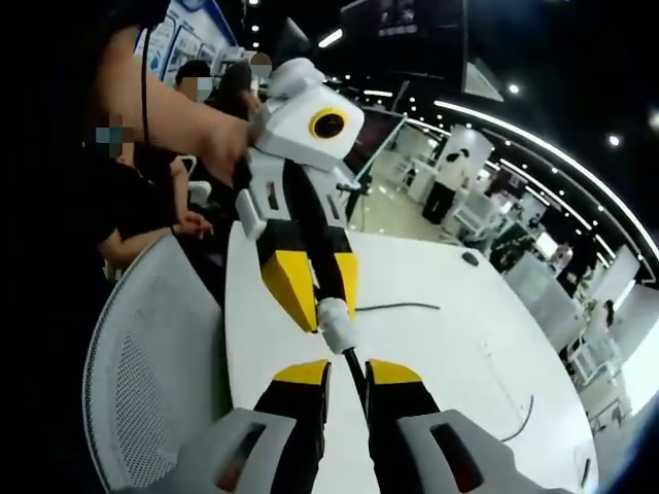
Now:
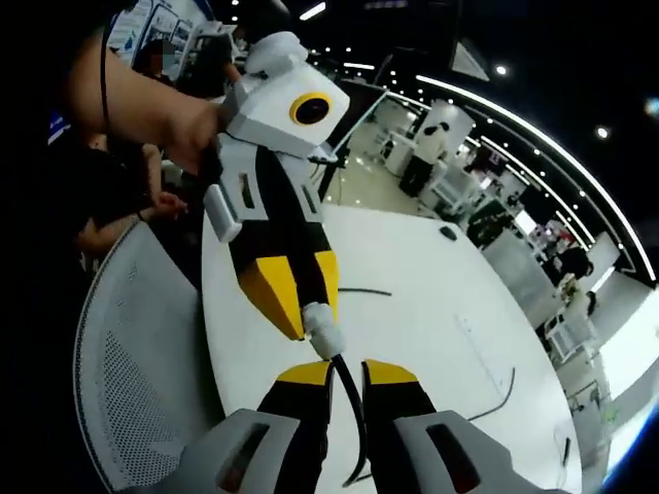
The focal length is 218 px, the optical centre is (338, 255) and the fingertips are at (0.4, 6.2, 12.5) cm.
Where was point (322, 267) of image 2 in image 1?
[341, 266]
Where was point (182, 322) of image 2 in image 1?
[203, 336]
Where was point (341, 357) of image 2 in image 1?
[353, 351]
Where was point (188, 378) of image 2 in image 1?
[205, 389]
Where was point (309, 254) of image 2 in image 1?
[329, 254]
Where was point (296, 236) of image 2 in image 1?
[317, 236]
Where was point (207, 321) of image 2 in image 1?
[227, 336]
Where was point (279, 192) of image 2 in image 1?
[303, 198]
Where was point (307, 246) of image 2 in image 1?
[327, 246]
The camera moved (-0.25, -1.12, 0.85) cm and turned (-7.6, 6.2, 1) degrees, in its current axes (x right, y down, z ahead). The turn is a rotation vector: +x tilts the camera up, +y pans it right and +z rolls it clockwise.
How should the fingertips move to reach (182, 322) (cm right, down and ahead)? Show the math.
Match in image 1: (203, 336)
Lens distortion: too large to triangulate
Estimated depth: about 24.4 cm
Right of the camera: about -22.5 cm
Down from the camera: about 9.6 cm
From the fingertips = (right, down, depth) - fingertips = (-22.5, 9.6, 24.4) - (0.4, 6.2, 12.5) = (-22.9, 3.4, 11.9) cm
Between the fingers? no
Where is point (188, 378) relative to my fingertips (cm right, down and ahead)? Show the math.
Match in image 1: (205, 389)
Lens distortion: large, but it mostly cancels out here
Corrected for the turn = (205, 389) rotated by (7.6, -6.2, -1) degrees = (184, 362)
Disparity in y = 362 - 378 = -16 px
Pixels from centre = 362 - 255 = 107 px
Depth = (focal length * move down - pixels from centre * move ahead) / disparity = (218 * (-1.12) - 107 * 0.85) / (-16) = (-244.16 - 90.95) / (-16) = -335.11 / (-16) = 20.9 cm
Right of the camera: about -20.4 cm
Down from the camera: about 16.7 cm
From the fingertips = (right, down, depth) - fingertips = (-20.4, 16.7, 20.9) - (0.4, 6.2, 12.5) = (-20.8, 10.5, 8.4) cm
Between the fingers? no
